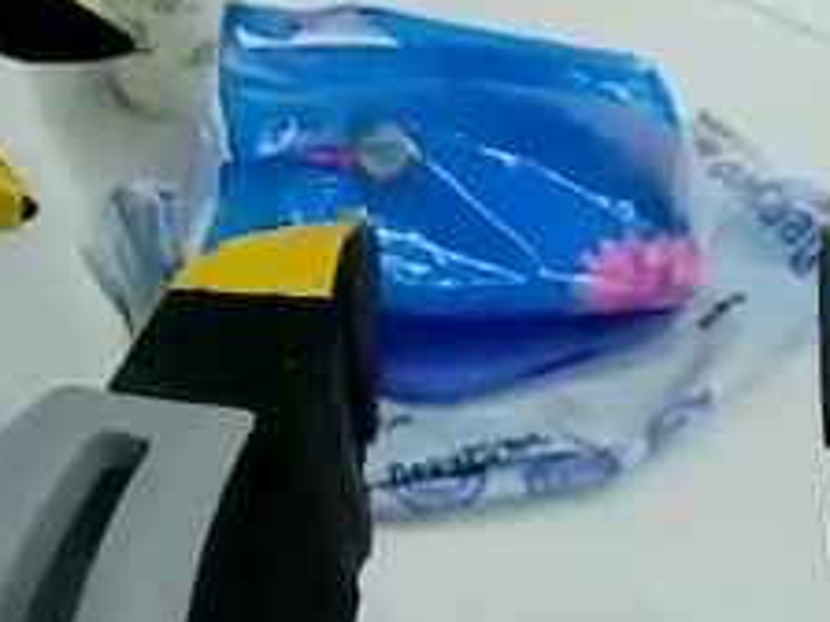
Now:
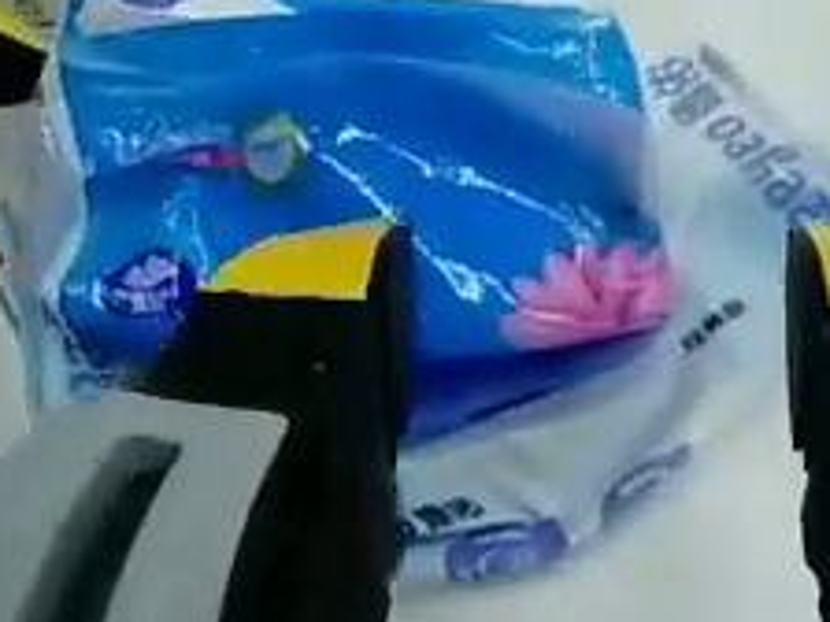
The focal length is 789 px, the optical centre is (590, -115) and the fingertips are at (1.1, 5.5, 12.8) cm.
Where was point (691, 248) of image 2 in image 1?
[712, 243]
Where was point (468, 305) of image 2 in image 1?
[536, 276]
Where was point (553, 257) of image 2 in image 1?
[608, 240]
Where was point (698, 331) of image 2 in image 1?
[710, 314]
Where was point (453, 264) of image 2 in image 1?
[526, 244]
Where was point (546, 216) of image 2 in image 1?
[603, 209]
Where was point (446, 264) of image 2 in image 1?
[522, 243]
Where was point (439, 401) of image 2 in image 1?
[511, 355]
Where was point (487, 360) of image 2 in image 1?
[551, 321]
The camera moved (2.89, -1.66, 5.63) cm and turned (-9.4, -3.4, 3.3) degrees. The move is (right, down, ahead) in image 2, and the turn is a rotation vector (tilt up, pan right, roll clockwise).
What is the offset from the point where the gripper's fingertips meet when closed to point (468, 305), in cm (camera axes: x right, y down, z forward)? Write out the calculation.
Match in image 1: (536, 276)
Lens distortion: noticeable, but triangulation still works here
Without the rotation = (536, 276) rotated by (9.4, 3.4, -3.3) degrees = (602, 126)
Shift in y = 126 - 305 = -179 px
Pixels from centre = 126 - (-115) = 241 px
Depth = (focal length * move down - pixels from centre * move ahead) / shift = (789 * (-1.66) - 241 * 5.63) / (-179) = (-1309.74 - 1356.83) / (-179) = -2666.57 / (-179) = 14.9 cm
Right of the camera ~ -2.6 cm
Down from the camera ~ 8.9 cm
From the fingertips = (right, down, depth) - fingertips = (-2.6, 8.9, 14.9) - (1.1, 5.5, 12.8) = (-3.7, 3.4, 2.1) cm
Would the fingertips close on that exact spot? no
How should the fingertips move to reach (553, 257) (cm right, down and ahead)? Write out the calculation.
Match in image 1: (608, 240)
Lens distortion: noticeable, but triangulation still works here
Without the rotation = (608, 240) rotated by (9.4, 3.4, -3.3) degrees = (668, 92)
Shift in y = 92 - 257 = -165 px
Pixels from centre = 92 - (-115) = 207 px
Depth = (focal length * move down - pixels from centre * move ahead) / shift = (789 * (-1.66) - 207 * 5.63) / (-165) = (-1309.74 - 1165.41) / (-165) = -2475.15 / (-165) = 15.0 cm
Right of the camera ~ -0.8 cm
Down from the camera ~ 7.7 cm
From the fingertips = (right, down, depth) - fingertips = (-0.8, 7.7, 15.0) - (1.1, 5.5, 12.8) = (-1.9, 2.2, 2.2) cm
Would the fingertips close on that exact spot? no
